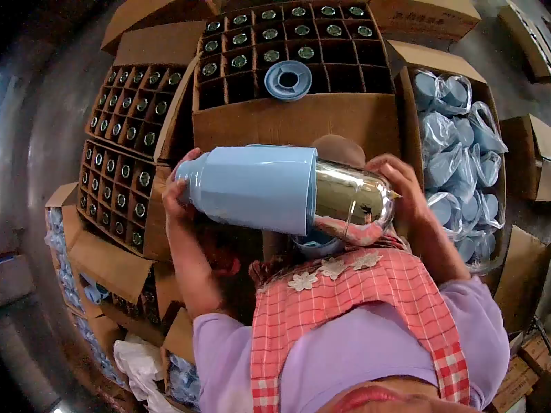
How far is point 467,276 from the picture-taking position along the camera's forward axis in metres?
0.24

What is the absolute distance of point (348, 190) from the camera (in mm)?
251

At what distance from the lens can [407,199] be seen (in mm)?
264

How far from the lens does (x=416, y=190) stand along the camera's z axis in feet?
0.89

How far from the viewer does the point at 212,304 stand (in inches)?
13.81

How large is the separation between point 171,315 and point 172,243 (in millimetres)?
589

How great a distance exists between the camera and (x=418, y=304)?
17.7cm

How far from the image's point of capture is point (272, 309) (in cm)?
25.6

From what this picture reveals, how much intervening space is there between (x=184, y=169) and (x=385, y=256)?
0.34 m

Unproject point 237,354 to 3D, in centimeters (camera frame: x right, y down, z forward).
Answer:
(-4.9, 18.0, 21.2)

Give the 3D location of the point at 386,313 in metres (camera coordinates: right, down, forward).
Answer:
(0.121, 0.120, 0.192)

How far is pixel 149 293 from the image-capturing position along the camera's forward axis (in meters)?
0.72

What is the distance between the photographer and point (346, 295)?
0.778ft

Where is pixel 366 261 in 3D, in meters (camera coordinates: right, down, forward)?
(0.123, 0.075, 0.265)
